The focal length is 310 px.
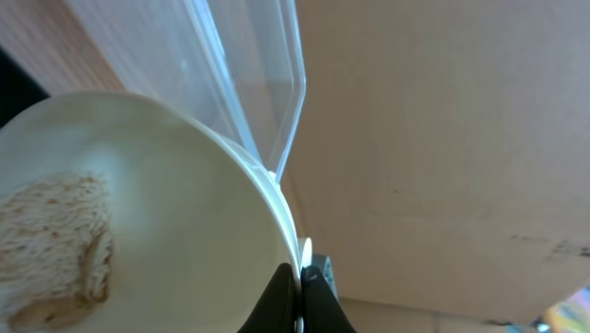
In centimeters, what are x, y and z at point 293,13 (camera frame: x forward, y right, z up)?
(33.2, -0.2, 16.4)

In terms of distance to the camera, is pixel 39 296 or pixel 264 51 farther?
pixel 264 51

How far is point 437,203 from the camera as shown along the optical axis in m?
0.696

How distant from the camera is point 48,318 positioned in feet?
0.362

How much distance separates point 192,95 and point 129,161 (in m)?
0.232

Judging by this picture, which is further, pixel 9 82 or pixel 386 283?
pixel 386 283

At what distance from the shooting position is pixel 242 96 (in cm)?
40.6

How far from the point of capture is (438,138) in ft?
1.830

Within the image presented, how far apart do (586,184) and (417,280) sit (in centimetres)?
59.5

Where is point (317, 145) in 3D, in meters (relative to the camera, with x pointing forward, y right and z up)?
(0.640, 0.047, 0.043)

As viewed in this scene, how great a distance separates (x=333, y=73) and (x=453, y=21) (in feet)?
0.597

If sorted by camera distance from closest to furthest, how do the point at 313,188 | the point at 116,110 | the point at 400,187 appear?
the point at 116,110 → the point at 400,187 → the point at 313,188

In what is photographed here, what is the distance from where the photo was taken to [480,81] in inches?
18.15

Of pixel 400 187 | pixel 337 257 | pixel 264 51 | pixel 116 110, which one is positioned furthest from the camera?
pixel 337 257

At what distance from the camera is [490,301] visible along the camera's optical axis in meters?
1.027

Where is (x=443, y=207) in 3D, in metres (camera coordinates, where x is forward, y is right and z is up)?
(0.702, 0.343, -0.094)

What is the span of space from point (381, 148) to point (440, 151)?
0.362ft

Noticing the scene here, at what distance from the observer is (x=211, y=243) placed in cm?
12.3

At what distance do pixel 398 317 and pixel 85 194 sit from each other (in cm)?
134.8

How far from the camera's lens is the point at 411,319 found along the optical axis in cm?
121.0

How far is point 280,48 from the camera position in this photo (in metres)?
0.363

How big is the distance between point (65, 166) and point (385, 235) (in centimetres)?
83.6

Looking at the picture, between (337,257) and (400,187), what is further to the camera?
(337,257)
